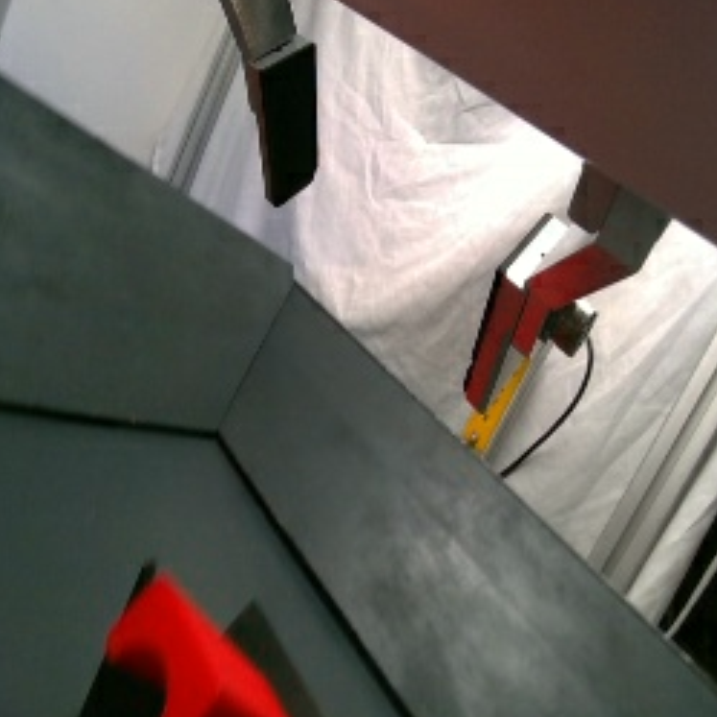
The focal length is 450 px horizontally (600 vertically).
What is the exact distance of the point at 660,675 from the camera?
0.38 metres

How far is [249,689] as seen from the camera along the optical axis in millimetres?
182

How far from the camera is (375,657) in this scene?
1.255 ft

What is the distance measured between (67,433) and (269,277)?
31.1 centimetres

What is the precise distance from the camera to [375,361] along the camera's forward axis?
0.58 meters

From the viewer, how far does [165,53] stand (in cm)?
96.1

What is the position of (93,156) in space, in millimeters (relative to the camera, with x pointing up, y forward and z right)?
(145, 423, -254)

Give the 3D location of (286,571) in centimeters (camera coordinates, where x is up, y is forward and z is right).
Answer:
(-14.9, 41.6, -6.7)

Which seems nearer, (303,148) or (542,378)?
(303,148)

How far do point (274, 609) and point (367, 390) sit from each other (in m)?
0.24

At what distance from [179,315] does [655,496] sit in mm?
524

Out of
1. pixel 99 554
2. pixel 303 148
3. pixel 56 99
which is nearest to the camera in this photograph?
pixel 303 148

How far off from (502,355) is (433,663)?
0.33 meters

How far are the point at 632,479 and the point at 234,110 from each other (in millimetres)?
884

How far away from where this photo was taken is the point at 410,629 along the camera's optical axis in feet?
1.30

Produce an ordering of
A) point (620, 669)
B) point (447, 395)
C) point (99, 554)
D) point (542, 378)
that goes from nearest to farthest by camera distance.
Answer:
point (99, 554), point (620, 669), point (542, 378), point (447, 395)

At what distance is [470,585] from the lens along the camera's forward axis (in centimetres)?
42.0

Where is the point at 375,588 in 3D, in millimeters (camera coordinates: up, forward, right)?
(-160, 416, 16)

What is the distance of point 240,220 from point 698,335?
75.3 centimetres

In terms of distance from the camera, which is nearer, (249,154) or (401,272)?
(401,272)

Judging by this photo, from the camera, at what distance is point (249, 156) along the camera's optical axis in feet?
3.01

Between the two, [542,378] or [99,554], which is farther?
[542,378]

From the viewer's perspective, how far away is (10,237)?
352 millimetres
